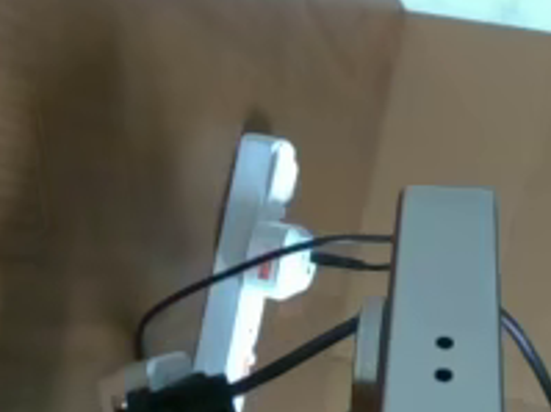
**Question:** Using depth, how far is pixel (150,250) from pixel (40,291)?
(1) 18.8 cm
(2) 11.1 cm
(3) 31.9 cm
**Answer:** 2

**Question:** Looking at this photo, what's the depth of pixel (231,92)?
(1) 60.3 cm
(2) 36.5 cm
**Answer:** 1

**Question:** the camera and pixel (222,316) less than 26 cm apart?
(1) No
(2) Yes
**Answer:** 1

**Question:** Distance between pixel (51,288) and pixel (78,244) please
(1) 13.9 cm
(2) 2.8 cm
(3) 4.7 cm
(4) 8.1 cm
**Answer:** 2

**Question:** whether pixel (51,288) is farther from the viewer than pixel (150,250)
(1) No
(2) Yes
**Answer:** 1

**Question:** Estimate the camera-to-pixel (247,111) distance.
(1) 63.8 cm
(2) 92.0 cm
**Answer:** 1

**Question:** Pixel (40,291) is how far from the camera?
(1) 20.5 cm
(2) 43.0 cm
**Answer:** 2

